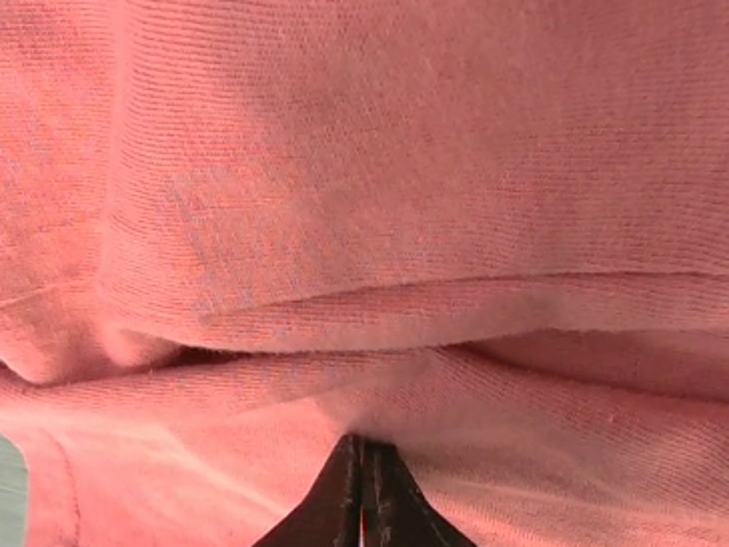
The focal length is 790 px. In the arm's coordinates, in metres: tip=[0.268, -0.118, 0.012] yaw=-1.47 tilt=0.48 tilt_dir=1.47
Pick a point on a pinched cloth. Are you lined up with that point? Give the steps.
Pinched cloth: at (403, 419)
Spot straight below the gripper: (366, 457)
Error right in the picture: about 0.009 m
Error up in the picture: about 0.019 m
Picture right, in the arm's axes = (cos(yaw), sin(yaw)) = (cos(-1.47), sin(-1.47)) = (0.101, -0.995)
Picture up, in the arm's axes = (-sin(yaw), cos(yaw)) = (0.995, 0.101)
Move = error right * picture right + error up * picture up = 0.009 * (0.101, -0.995) + 0.019 * (0.995, 0.101) = (0.020, -0.007) m
New position = tip + move = (0.268, -0.118) + (0.020, -0.007) = (0.288, -0.125) m
Length of the move = sqrt(0.020^2 + (-0.007)^2) = 0.021 m
Lined up (within 0.02 m)? 0.021 >= 0.02, so no
